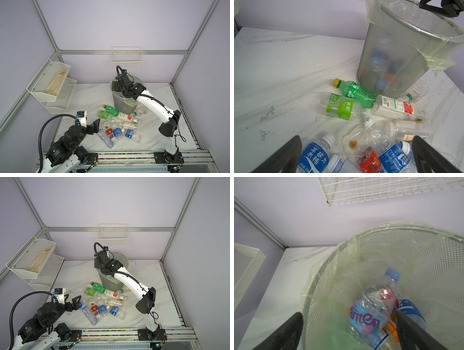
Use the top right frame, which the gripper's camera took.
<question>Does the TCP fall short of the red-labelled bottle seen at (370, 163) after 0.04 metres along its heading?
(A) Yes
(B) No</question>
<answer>(A)</answer>
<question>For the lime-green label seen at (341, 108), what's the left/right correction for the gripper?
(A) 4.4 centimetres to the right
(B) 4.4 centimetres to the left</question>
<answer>(B)</answer>
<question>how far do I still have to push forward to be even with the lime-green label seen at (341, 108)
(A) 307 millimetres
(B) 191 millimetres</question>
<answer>(B)</answer>
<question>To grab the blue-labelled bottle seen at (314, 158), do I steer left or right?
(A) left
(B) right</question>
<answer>(A)</answer>
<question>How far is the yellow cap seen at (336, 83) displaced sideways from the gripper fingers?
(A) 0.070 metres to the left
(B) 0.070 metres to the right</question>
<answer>(A)</answer>
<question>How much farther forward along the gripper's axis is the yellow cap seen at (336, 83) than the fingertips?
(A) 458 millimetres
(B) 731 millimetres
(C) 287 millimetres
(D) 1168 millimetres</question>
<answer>(C)</answer>
